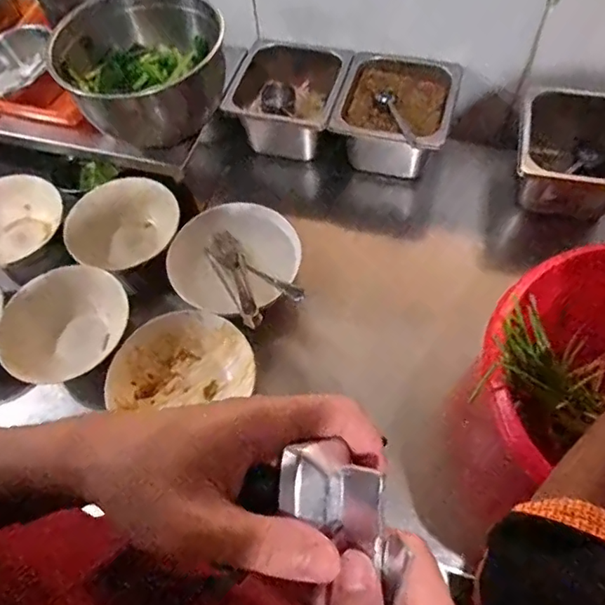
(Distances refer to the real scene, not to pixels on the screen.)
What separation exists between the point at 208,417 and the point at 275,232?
1.572 ft

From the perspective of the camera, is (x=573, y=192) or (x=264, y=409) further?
(x=573, y=192)

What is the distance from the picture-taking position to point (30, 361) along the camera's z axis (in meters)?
0.672

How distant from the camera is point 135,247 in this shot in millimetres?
768

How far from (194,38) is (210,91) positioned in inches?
2.90

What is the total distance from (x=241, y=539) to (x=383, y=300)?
510mm

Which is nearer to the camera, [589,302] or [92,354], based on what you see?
[589,302]

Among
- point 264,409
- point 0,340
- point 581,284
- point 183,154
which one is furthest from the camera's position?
point 183,154

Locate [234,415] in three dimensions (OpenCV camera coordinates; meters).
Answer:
(-0.031, 0.051, 0.239)

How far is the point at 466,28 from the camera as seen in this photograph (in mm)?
863

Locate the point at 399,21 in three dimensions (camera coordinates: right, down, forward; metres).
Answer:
(0.158, -0.458, 0.866)

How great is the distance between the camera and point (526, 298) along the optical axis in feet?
1.813

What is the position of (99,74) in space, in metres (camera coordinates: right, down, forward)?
(-0.279, -0.313, 0.730)

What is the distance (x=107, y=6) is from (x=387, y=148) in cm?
41.4

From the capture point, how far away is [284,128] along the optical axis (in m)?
0.834

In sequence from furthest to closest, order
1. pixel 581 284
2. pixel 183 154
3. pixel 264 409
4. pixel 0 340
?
pixel 183 154, pixel 0 340, pixel 581 284, pixel 264 409

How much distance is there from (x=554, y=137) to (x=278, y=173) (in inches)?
16.70

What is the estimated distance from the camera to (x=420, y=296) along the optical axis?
0.708 metres

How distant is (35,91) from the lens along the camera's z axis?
29.43 inches

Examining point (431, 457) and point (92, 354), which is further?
point (92, 354)

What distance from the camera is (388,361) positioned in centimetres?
65.8

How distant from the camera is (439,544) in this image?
1.822 feet

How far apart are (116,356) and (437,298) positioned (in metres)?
0.416
